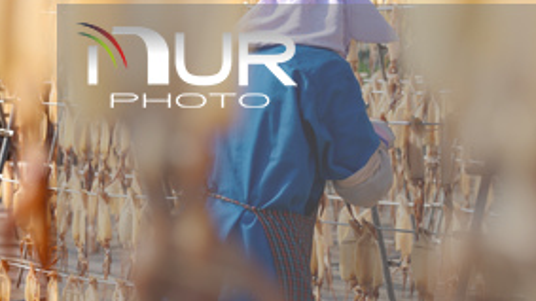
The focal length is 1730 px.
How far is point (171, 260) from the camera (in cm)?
148.0
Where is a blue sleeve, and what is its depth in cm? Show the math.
Position in the image: (336, 120)
Edges: (324, 61), (349, 175)
Span in pixels = √((349 − 324)² + (175 − 61)²) = 117 px
Actual span ≈ 25.5 cm
Distance from the camera = focal length × actual span / span in pixels = 1730 × 25.5 / 117 = 377.1 cm
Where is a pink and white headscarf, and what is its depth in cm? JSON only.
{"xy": [322, 4], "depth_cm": 382.7}
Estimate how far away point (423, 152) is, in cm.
539.0
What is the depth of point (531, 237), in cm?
132.9
